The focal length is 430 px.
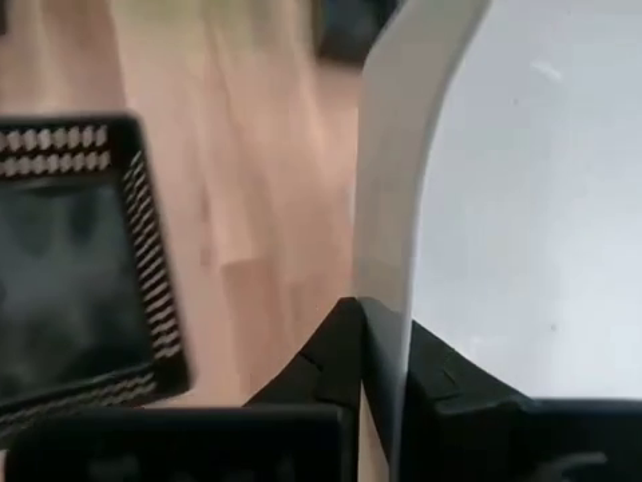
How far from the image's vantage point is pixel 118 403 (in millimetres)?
217

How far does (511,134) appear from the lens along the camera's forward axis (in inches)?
5.14

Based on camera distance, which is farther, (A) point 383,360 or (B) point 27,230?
(B) point 27,230

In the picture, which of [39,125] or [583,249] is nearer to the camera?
[583,249]

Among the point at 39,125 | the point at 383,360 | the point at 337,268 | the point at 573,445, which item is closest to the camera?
the point at 573,445

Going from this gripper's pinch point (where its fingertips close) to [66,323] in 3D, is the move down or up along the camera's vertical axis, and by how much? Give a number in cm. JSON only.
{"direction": "down", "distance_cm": 2.8}

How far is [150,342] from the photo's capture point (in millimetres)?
266

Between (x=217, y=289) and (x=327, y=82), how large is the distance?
199 mm

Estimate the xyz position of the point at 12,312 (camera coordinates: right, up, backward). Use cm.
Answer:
(-17.2, -4.0, -24.2)

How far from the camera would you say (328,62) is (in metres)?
0.377

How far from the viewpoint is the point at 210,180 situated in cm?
30.9

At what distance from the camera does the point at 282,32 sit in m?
0.364

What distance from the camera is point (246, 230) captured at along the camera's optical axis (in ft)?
1.022

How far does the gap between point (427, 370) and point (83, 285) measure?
24.7cm

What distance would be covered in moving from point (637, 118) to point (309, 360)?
14.1 centimetres

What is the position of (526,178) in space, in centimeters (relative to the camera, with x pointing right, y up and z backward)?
(6.4, 1.9, -13.5)

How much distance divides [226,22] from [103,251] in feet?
0.665

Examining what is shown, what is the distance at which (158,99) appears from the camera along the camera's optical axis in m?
0.307

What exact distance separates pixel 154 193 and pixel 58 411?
125 mm

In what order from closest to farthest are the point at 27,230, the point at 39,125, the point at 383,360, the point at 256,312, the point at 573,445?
the point at 573,445
the point at 383,360
the point at 39,125
the point at 27,230
the point at 256,312

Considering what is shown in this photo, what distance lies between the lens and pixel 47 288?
0.251 metres

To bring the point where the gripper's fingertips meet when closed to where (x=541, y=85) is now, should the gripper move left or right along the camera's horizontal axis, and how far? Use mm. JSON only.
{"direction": "right", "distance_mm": 55}

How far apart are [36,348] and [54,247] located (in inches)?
2.30

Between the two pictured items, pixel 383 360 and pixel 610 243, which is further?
pixel 610 243

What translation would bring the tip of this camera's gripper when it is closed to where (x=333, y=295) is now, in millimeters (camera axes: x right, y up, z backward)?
(-2, -21, -219)

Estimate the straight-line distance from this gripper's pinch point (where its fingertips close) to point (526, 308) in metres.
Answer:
0.067

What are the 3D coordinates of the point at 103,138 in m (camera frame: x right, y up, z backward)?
(-0.123, 0.058, -0.247)
